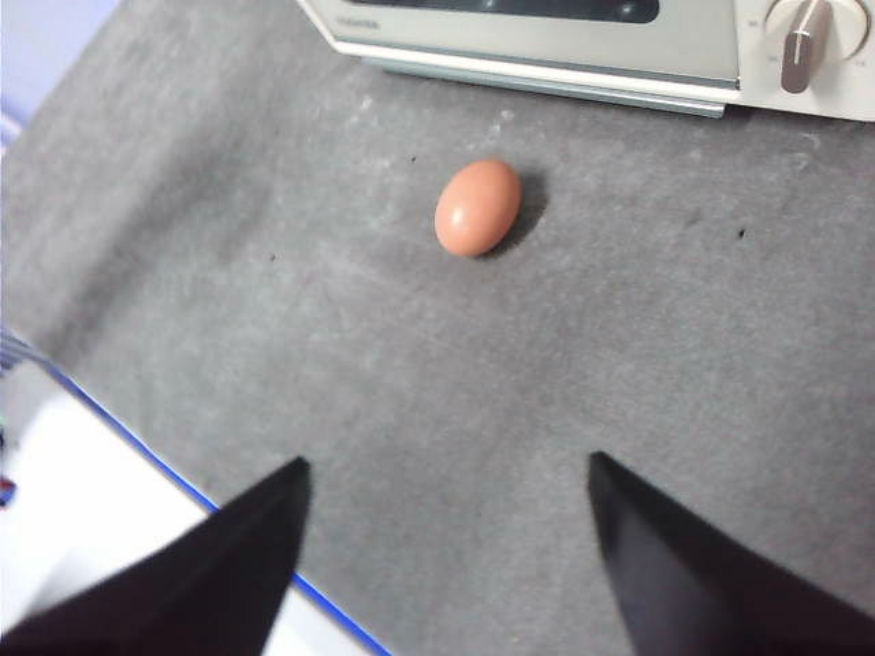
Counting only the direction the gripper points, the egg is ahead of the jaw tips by 23.2 cm.
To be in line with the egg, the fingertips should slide 1.6 cm to the right.
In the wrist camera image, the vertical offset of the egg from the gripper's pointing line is 1.2 cm up.
